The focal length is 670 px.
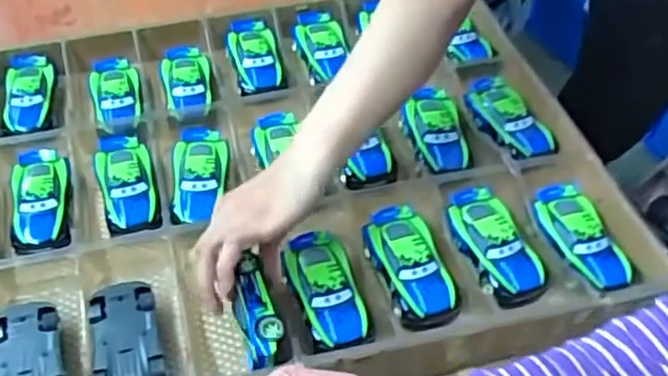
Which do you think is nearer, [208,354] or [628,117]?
[208,354]

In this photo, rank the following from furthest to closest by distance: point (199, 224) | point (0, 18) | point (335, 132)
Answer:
1. point (0, 18)
2. point (199, 224)
3. point (335, 132)

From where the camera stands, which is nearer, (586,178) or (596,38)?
(586,178)

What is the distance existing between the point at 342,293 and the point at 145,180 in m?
0.22

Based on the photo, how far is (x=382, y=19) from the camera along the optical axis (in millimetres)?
566

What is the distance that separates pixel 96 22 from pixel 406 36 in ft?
1.63

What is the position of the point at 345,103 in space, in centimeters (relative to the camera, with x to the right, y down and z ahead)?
(0.8, -6.6, 53.6)

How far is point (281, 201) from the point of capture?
0.51 metres

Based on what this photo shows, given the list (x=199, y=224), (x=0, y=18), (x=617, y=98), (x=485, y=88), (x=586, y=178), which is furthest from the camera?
(x=617, y=98)

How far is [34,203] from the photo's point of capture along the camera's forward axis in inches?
24.01

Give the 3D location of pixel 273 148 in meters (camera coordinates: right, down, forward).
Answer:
(-0.062, -0.039, 0.669)

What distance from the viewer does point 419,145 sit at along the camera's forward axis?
0.69 metres

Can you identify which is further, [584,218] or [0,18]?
[0,18]

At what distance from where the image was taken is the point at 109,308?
1.779ft

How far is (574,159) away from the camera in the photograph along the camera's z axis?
66.7 centimetres

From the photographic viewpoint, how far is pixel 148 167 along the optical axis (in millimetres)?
646

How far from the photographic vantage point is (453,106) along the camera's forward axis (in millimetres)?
723

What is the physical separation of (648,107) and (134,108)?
2.360 feet

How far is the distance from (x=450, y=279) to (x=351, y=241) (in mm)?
100

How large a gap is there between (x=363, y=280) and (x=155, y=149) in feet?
0.82

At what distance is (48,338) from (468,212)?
1.254 feet

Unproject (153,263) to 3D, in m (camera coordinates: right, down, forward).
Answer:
(-0.169, 0.070, 0.609)

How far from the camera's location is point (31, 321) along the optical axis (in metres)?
0.53
